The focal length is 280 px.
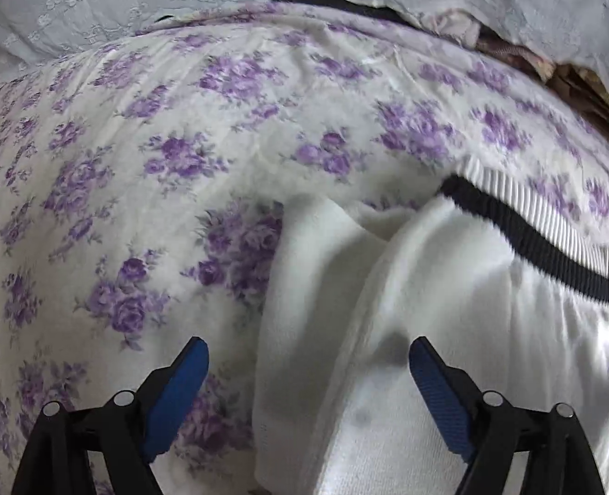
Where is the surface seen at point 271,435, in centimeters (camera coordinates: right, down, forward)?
(-1.5, 8.2, 10.3)

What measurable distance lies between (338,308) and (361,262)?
0.027m

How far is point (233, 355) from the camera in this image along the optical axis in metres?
0.131

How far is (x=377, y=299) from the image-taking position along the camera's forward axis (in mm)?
119

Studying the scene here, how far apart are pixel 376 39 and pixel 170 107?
8.46 inches

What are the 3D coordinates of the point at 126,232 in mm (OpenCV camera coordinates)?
(-108, -11, 147)

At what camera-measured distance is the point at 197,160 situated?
179 mm

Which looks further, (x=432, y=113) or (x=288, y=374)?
(x=432, y=113)

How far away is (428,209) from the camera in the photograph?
0.486ft

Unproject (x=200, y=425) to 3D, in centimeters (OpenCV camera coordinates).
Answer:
(-5.2, 8.7, 11.3)

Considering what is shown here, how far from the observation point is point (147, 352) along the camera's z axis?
0.124 meters

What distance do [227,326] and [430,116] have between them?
8.75 inches

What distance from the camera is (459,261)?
0.423ft

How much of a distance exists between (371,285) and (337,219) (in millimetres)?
37

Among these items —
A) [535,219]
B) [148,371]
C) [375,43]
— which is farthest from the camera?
[375,43]

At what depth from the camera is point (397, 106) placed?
0.684 ft

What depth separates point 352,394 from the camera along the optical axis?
0.101 metres

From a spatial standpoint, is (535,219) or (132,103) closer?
(535,219)

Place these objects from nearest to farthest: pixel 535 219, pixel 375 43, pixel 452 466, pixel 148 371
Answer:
1. pixel 452 466
2. pixel 148 371
3. pixel 535 219
4. pixel 375 43

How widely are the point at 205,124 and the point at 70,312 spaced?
15.9cm

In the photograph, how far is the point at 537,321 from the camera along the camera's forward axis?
5.04 inches

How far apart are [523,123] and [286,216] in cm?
25.4

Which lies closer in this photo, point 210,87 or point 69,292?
point 69,292
